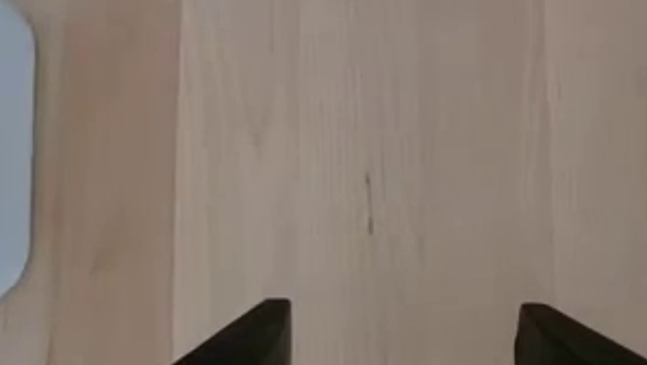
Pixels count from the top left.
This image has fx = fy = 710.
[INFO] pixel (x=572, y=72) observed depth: 26.1cm
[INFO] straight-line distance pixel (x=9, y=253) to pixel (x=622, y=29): 24.1cm
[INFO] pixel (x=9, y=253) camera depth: 25.9cm
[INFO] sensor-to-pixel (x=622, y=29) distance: 26.1cm
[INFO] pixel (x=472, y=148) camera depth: 26.0cm
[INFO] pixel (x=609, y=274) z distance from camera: 24.6cm
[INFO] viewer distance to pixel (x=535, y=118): 25.9cm
